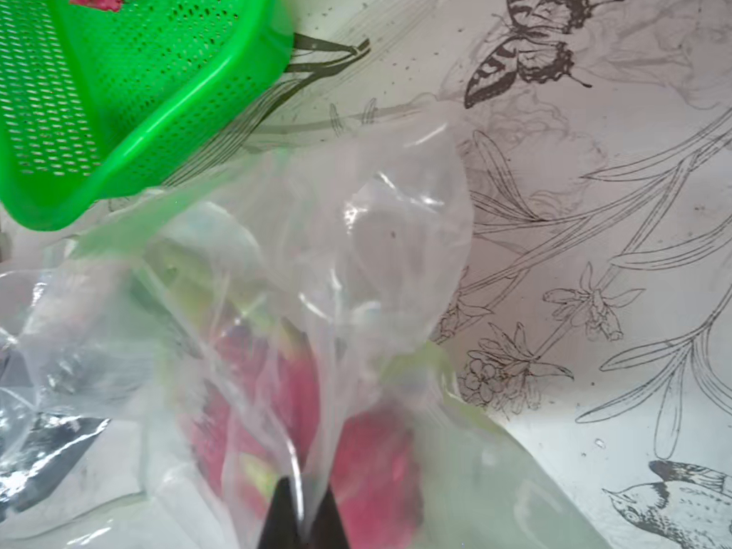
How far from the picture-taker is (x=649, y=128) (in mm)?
271

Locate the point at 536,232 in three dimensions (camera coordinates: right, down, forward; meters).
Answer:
(0.095, -0.024, 0.290)

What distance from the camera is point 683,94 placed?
0.872 ft

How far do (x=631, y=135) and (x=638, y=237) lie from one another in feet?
0.166

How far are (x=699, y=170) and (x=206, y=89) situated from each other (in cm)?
26.1

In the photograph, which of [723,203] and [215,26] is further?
[215,26]

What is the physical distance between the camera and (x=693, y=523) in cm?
26.9

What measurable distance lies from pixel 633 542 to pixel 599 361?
0.277 ft

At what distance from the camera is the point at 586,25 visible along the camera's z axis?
10.99 inches

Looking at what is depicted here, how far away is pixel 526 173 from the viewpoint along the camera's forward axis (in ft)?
0.956

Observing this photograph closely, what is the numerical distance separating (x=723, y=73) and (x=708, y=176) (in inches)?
1.90

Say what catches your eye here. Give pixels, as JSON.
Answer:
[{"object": "fruit", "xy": [368, 478]}]

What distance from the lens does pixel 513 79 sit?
0.959 ft

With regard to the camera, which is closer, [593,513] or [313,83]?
[593,513]

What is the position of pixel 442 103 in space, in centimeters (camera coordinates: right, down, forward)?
(4.6, -10.2, 30.6)

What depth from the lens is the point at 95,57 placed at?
0.409 metres

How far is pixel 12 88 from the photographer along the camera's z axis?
35.2 centimetres

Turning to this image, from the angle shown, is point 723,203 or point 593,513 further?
point 593,513
